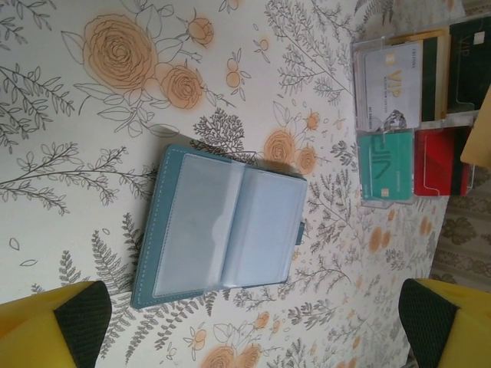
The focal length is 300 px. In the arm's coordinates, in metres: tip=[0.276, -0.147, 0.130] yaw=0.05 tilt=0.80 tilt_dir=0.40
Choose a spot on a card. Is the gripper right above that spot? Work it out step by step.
Card: at (394, 67)
Spot straight below the gripper: (116, 216)
Error right in the image ≈ 0.278 m
Error up in the image ≈ 0.107 m
Image right, in the arm's axes = (cos(yaw), sin(yaw)) = (cos(0.05), sin(0.05)) = (0.999, 0.050)
Image up, in the arm's axes = (-sin(yaw), cos(yaw)) = (-0.050, 0.999)
Move = error right × image right + error up × image up = 0.278 × (0.999, 0.050) + 0.107 × (-0.050, 0.999) = (0.272, 0.121) m
Target = tip + move = (0.276, -0.147) + (0.272, 0.121) = (0.548, -0.026) m
Distance to move = √(0.272² + 0.121²) = 0.298 m
Lined up (within 0.02 m)? 0.298 ≥ 0.02, so no
